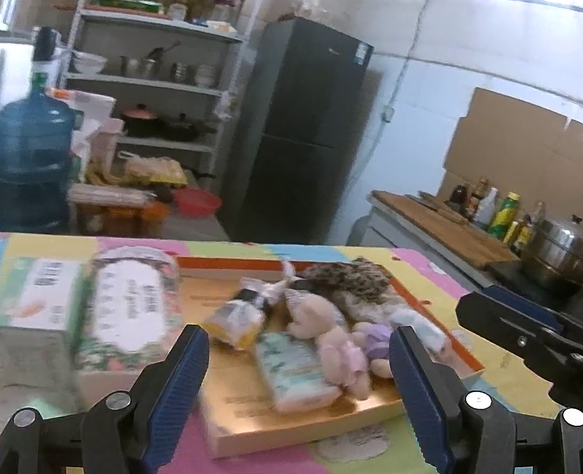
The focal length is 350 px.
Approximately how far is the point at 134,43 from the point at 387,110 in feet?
5.492

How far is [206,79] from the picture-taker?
80.31 inches

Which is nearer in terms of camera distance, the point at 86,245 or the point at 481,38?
the point at 86,245

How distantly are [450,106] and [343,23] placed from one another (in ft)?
4.123

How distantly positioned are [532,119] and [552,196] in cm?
37.6

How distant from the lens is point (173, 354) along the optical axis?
9.8cm

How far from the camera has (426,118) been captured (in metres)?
1.814

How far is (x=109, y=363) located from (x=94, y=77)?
6.269ft

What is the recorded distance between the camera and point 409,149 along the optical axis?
1.938 m

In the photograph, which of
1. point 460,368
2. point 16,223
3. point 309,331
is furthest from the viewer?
point 16,223

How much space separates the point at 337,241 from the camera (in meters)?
2.484

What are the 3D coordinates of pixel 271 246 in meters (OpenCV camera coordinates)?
(-0.031, 0.015, 0.545)

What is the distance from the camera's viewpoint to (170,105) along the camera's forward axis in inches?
81.21

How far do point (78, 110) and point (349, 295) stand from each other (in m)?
1.237

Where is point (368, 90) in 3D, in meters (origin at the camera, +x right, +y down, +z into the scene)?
(0.529, -1.026, 2.229)

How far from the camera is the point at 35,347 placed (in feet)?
0.603

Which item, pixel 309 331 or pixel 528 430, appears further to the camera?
pixel 309 331

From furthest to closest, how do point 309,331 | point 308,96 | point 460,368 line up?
point 308,96, point 460,368, point 309,331

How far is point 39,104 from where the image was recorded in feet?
2.341

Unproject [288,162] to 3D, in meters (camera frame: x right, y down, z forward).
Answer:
(-0.017, -0.460, 2.102)

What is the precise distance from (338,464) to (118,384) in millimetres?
173

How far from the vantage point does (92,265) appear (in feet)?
0.928

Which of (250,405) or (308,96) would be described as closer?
(250,405)
